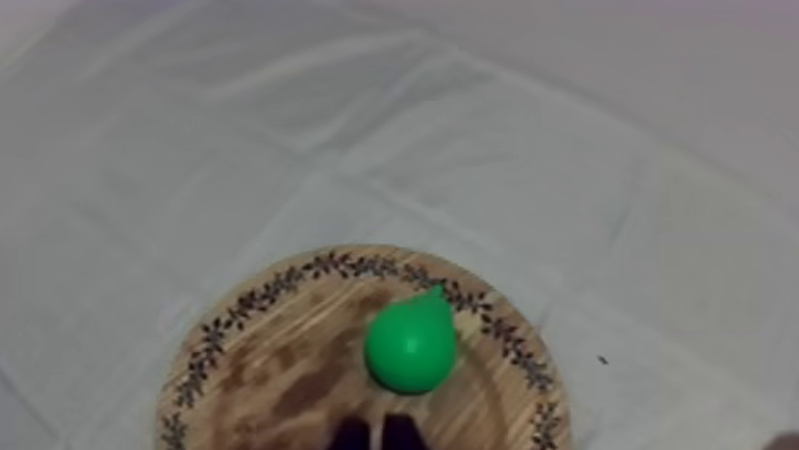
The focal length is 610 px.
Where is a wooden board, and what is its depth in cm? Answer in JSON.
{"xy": [266, 383], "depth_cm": 45.4}
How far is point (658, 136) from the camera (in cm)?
56.6
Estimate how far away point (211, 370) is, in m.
0.45
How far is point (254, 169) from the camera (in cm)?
54.5
